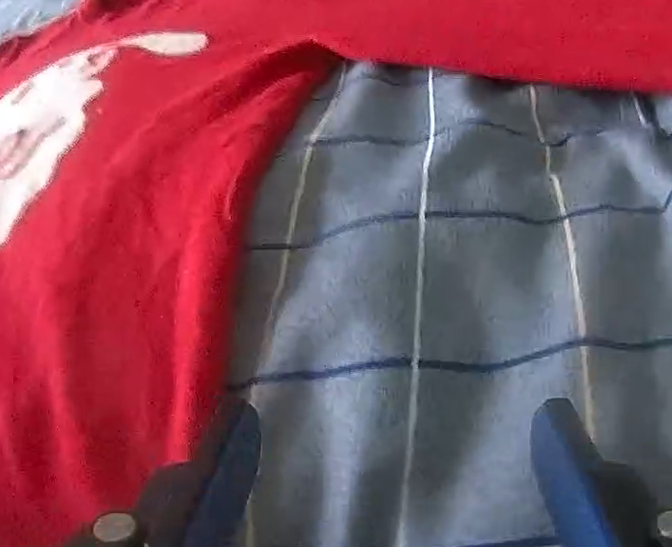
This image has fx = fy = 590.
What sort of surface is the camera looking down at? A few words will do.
Grey fabric with checked lines

Say the depth of the grey checked bedspread at (x=623, y=255). (in cm) Roughly is fine. Spell it out.
Seventeen centimetres.

What's the spatial distance between pixel (x=604, y=165) and the red sweater at (x=24, y=293)? (in cm) Roughly is fine. Spell it out.
Twenty-three centimetres.

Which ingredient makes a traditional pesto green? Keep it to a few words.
Fresh basil leaves

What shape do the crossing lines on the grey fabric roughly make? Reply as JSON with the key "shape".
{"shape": "rectangle"}

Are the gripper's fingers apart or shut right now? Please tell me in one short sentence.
The gripper is open, with its two fingers apart.

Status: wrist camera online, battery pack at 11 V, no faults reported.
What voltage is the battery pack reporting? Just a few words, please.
11 V

